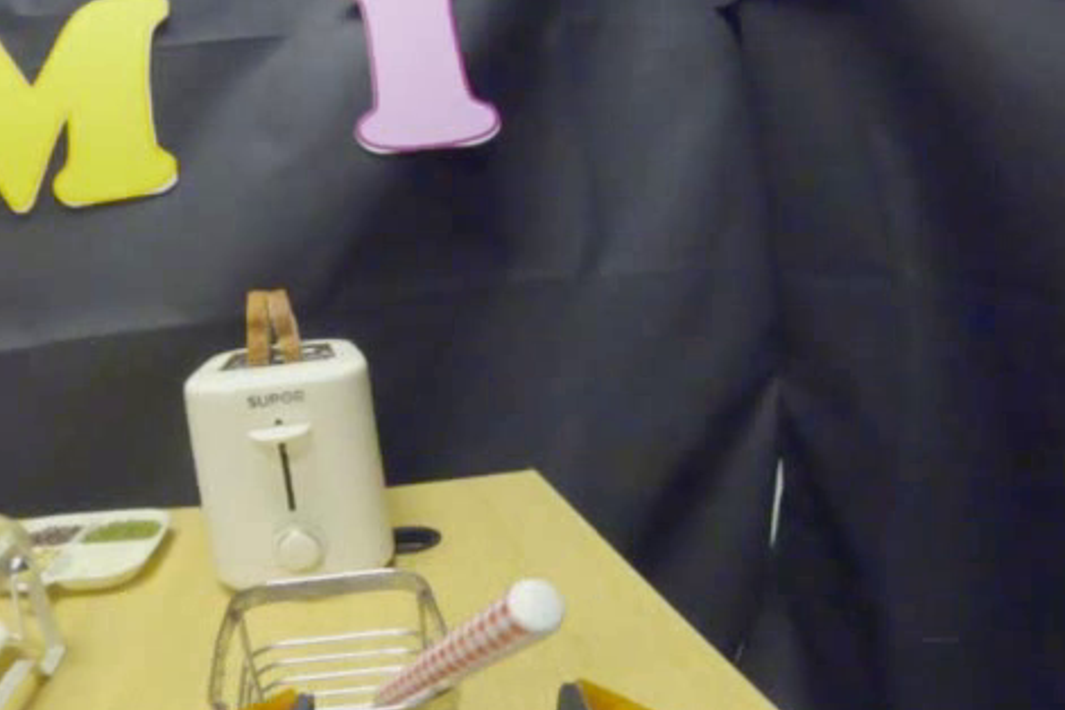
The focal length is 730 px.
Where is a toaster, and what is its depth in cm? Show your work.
Position in the image: (281, 414)
Endpoints: (197, 475), (378, 448)
Apparent size = √((378 − 197)² + (475 − 448)²) = 183 px
True size ≈ 11.8 cm
Depth = focal length × true size ÷ apparent size = 730 × 11.8 ÷ 183 = 47.1 cm
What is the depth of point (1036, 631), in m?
0.43
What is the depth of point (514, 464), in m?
0.82
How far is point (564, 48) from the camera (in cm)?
76.9
